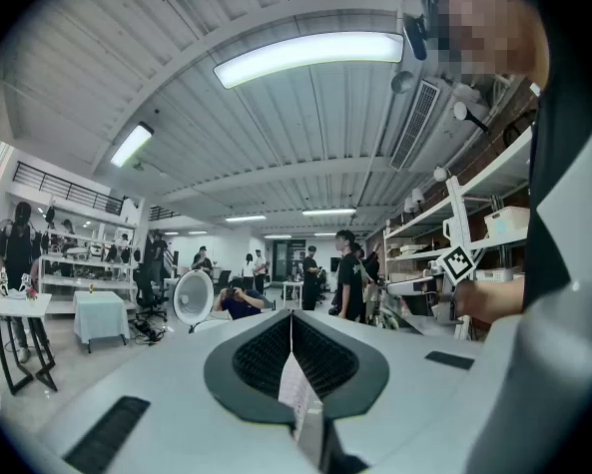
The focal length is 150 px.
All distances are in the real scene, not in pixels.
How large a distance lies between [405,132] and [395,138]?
43.0cm

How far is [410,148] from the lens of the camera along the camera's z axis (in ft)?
4.77

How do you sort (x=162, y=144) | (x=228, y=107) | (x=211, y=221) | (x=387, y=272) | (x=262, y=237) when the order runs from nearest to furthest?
(x=228, y=107), (x=162, y=144), (x=387, y=272), (x=211, y=221), (x=262, y=237)

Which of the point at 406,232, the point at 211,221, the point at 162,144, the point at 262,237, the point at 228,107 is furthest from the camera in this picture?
the point at 262,237

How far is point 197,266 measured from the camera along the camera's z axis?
3.12m

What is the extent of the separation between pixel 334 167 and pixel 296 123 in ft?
3.02

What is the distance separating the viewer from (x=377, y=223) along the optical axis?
4930mm

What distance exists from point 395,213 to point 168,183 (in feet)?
18.97

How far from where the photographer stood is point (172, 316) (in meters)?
2.38

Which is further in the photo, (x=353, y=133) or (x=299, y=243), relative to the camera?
(x=299, y=243)

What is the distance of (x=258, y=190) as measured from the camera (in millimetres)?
3215

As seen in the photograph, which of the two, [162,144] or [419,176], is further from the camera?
[419,176]

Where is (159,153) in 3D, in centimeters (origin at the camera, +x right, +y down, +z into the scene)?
(-214.6, -135.0, 169.1)

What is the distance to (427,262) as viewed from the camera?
2.24 m

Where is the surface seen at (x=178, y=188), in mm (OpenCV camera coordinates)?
(-2710, -1148, 2852)

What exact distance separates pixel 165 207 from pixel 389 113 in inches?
197.93

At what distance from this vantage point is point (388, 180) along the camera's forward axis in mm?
2682

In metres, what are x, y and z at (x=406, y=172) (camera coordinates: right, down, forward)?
(2.033, -1.181, 2.329)

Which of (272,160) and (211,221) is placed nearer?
(272,160)

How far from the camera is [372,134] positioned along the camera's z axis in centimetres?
167.5

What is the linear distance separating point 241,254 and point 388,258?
13.254 feet

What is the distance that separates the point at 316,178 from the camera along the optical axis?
2834 millimetres

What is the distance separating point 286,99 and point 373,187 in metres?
2.53
